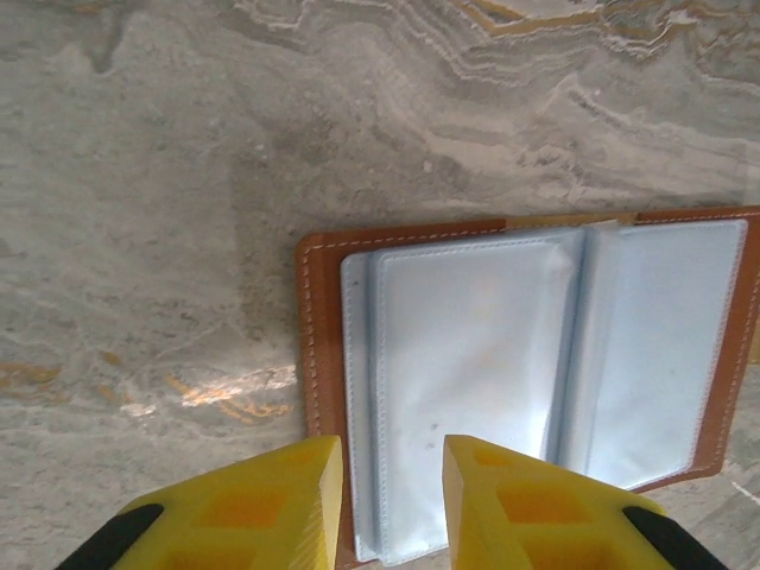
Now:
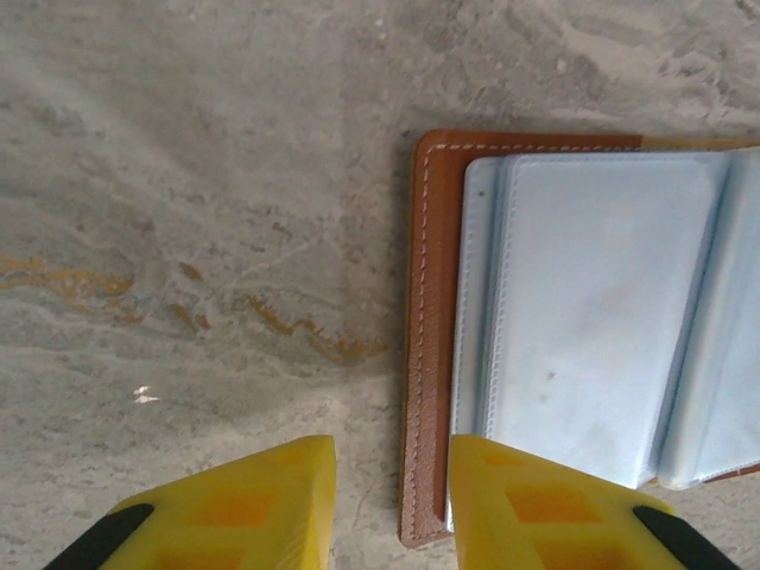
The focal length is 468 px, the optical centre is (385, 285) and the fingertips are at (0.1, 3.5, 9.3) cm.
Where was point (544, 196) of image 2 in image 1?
[410, 282]
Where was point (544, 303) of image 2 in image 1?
[420, 367]
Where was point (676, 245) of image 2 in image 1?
[540, 310]
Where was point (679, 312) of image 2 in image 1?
[552, 364]
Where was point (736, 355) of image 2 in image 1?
[609, 395]
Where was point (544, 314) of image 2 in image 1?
[422, 376]
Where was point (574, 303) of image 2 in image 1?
[448, 365]
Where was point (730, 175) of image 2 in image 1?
[586, 247]
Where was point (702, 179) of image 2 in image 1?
[557, 256]
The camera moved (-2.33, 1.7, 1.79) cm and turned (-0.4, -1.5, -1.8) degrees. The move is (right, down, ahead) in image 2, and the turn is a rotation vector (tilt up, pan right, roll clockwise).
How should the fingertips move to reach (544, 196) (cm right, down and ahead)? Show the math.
Match in image 1: (410, 282)
Lens distortion: small
With the camera's turn undone = (410, 282) rotated by (0.4, 1.5, 1.8) degrees = (422, 280)
Parallax in x = 422 - 544 = -122 px
Pixels from centre = 422 - 385 = 37 px
Depth = (focal length * move right - pixels from centre * move ahead) / parallax = (468 * (-2.33) - 37 * 1.79) / (-122) = (-1090.44 - 66.23) / (-122) = -1156.67 / (-122) = 9.5 cm
Right of the camera = (x - centre x) * depth / focal length = (544 - 385) * 9.5 / 468 = 3.2 cm
Down from the camera = (y - centre y) * depth / focal length = (196 - 285) * 9.5 / 468 = -1.8 cm
Offset = (right, down, depth) - fingertips = (3.2, -1.8, 9.5) - (0.1, 3.5, 9.3) = (3.1, -5.3, 0.2) cm
Between the fingers? no
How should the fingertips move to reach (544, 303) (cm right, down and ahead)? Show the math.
Match in image 1: (420, 367)
Lens distortion: small
With the camera's turn undone = (420, 367) rotated by (0.4, 1.5, 1.8) degrees = (430, 365)
Parallax in x = 430 - 544 = -114 px
Pixels from centre = 430 - 385 = 45 px
Depth = (focal length * move right - pixels from centre * move ahead) / parallax = (468 * (-2.33) - 45 * 1.79) / (-114) = (-1090.44 - 80.55) / (-114) = -1170.99 / (-114) = 10.3 cm
Right of the camera = (x - centre x) * depth / focal length = (544 - 385) * 10.3 / 468 = 3.5 cm
Down from the camera = (y - centre y) * depth / focal length = (303 - 285) * 10.3 / 468 = 0.4 cm
Offset = (right, down, depth) - fingertips = (3.5, 0.4, 10.3) - (0.1, 3.5, 9.3) = (3.4, -3.1, 1.0) cm
Between the fingers? no
